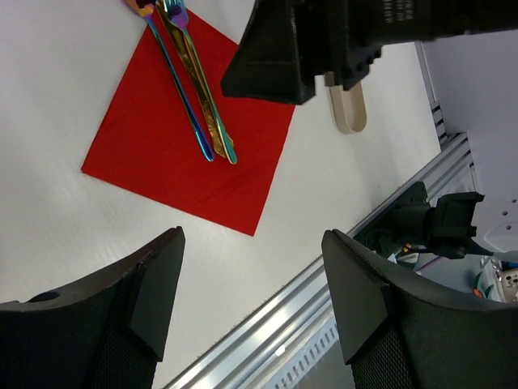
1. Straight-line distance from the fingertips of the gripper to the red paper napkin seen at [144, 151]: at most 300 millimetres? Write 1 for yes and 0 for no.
1
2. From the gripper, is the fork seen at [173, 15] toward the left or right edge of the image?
Left.
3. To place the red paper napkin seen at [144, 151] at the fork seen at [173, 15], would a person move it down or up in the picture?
Up.
